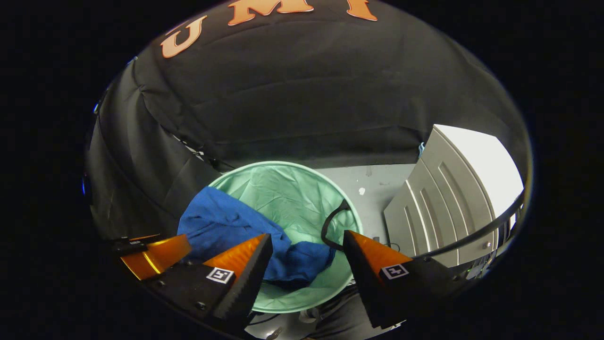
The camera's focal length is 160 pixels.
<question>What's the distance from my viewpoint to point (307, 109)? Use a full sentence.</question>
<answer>The depth at point (307, 109) is 74.3 centimeters.</answer>
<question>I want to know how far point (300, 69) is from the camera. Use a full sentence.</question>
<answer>The distance between the lens and point (300, 69) is 53.9 centimeters.</answer>
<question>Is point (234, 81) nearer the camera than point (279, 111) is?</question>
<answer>Yes.</answer>
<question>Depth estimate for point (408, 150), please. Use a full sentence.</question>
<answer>The camera is separated from point (408, 150) by 101.1 centimeters.</answer>
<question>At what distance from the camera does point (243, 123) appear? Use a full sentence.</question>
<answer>The distance between the lens and point (243, 123) is 79.2 centimeters.</answer>
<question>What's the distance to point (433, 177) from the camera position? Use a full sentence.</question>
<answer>The distance between the lens and point (433, 177) is 30.8 centimeters.</answer>
